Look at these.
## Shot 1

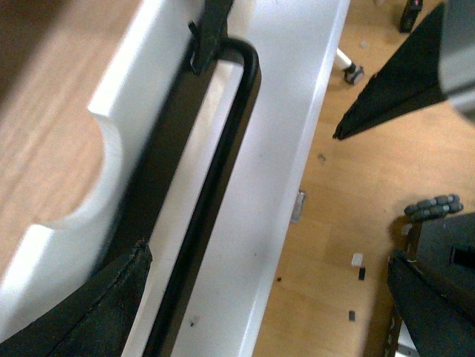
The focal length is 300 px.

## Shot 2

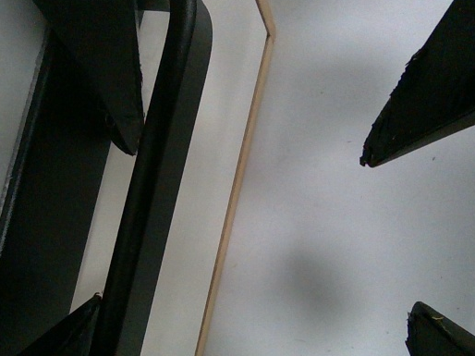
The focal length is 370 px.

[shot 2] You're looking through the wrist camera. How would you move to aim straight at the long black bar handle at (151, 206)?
2.5 centimeters left, then 3.0 centimeters up
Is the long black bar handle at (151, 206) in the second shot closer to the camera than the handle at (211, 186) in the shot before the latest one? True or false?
True
